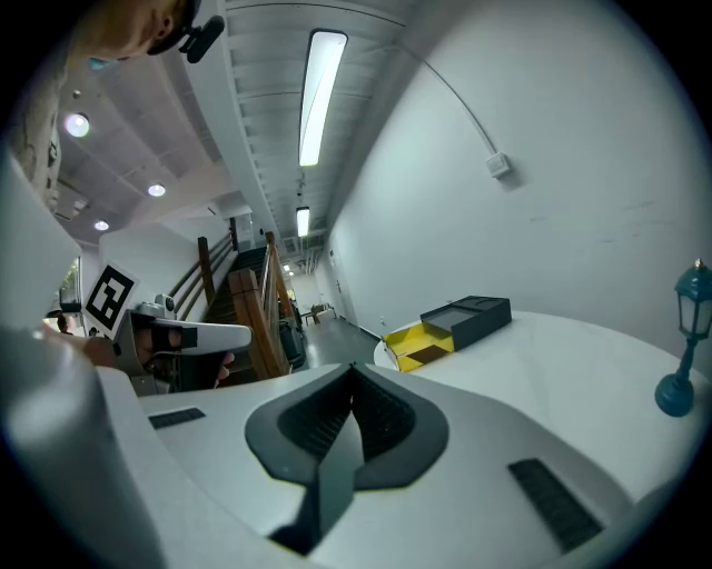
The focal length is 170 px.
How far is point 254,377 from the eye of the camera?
1463 mm

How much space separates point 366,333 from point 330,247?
2.171m

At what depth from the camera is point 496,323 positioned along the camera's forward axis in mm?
436

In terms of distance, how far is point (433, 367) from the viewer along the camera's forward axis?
394mm

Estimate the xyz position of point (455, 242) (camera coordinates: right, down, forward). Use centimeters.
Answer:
(58.9, -22.3, 89.2)

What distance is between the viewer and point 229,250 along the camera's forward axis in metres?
4.074

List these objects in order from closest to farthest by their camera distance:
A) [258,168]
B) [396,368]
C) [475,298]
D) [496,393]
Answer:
1. [496,393]
2. [396,368]
3. [475,298]
4. [258,168]

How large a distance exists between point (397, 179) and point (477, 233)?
0.794 meters

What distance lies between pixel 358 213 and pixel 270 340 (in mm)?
1762

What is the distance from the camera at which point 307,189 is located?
8.160ft

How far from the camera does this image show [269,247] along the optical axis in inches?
113.10

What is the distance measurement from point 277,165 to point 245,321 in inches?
73.67

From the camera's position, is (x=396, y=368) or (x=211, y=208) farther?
(x=211, y=208)

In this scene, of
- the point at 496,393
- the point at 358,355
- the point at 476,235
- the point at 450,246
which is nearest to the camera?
the point at 496,393

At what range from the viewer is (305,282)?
4903 mm

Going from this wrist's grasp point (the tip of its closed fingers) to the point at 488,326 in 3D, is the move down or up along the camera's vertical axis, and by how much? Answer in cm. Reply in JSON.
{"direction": "down", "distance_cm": 9.0}

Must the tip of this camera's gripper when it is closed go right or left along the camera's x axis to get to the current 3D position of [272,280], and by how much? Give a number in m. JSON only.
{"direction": "left", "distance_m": 1.157}

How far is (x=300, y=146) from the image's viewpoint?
1187 mm

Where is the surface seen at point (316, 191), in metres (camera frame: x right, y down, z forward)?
(-0.673, -1.527, 2.642)

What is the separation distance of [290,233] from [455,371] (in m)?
4.289

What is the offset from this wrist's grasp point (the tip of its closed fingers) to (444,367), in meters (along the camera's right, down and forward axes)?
(0.237, 0.173, 0.271)

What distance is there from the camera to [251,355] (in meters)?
0.977

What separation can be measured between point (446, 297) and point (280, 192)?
8.671 feet

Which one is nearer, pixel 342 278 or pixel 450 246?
pixel 450 246

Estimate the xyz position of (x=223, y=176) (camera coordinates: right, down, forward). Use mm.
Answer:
(-3199, -2524, 3021)

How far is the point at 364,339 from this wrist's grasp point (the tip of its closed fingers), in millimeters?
2922

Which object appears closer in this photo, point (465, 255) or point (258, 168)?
point (465, 255)
